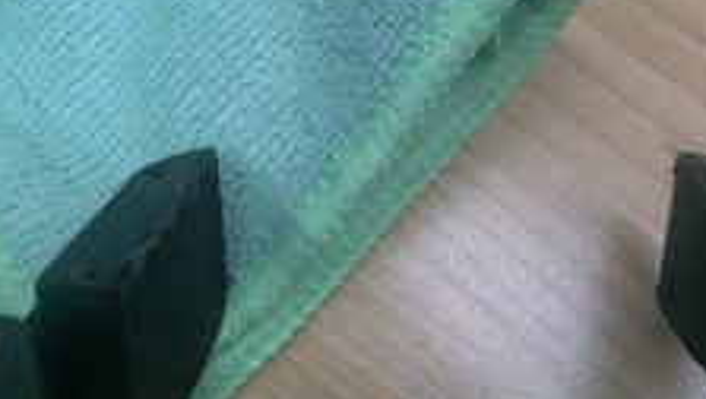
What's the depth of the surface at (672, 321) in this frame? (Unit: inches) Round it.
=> Close to 4 in.
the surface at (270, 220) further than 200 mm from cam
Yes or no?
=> no
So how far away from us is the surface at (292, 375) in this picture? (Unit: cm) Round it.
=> Maybe 11 cm.
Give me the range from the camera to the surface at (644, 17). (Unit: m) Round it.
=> Roughly 0.13 m.
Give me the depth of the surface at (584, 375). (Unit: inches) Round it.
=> 4 in from the camera.
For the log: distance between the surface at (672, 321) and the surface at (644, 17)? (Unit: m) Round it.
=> About 0.06 m apart.
